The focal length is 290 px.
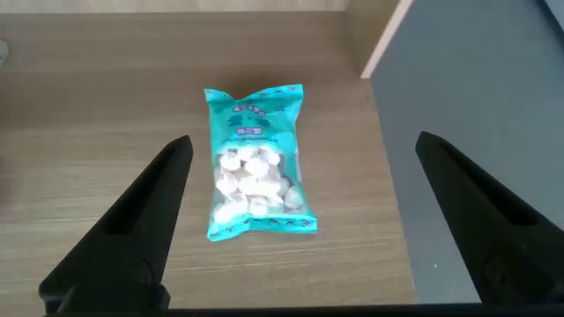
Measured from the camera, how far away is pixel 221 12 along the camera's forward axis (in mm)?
501

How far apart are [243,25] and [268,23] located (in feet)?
0.143

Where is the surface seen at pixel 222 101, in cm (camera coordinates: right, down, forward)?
(-8.5, -7.9, 41.1)

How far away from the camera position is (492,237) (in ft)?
0.252

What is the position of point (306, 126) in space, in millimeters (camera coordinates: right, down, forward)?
(37, -46, 432)

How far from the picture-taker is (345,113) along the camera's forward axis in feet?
1.463

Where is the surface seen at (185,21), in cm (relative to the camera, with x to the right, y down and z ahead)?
(-16.7, -23.5, 49.6)

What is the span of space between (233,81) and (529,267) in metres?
0.438

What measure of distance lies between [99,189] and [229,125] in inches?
7.64

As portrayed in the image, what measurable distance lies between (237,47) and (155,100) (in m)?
0.160

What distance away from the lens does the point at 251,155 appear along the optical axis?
354 mm

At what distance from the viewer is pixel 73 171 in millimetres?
384

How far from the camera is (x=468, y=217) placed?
8.7 cm

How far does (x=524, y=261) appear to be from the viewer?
0.067 meters

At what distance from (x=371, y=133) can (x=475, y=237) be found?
365mm

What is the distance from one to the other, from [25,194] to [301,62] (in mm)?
434

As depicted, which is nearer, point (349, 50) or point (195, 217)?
point (195, 217)

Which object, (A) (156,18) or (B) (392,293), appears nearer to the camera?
(B) (392,293)

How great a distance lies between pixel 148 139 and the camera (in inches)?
16.12

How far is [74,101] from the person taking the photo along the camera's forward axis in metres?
0.423
